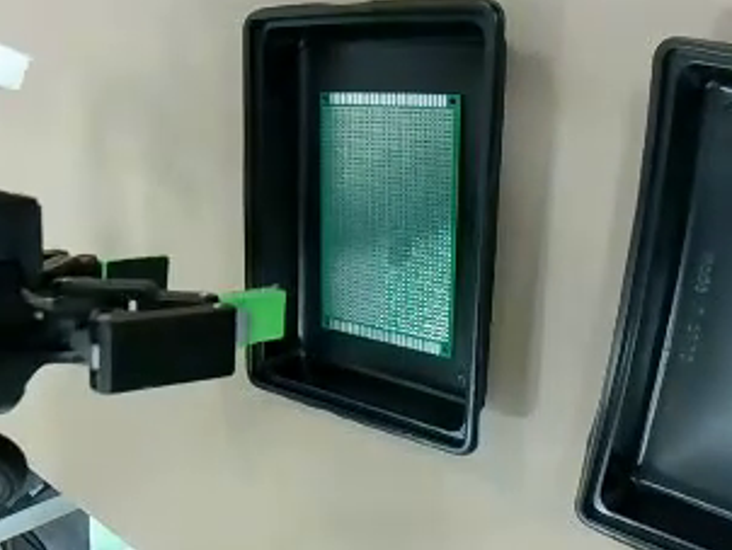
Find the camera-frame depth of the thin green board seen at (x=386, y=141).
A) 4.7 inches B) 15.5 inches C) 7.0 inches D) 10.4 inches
B

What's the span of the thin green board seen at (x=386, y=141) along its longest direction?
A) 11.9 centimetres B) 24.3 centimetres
A

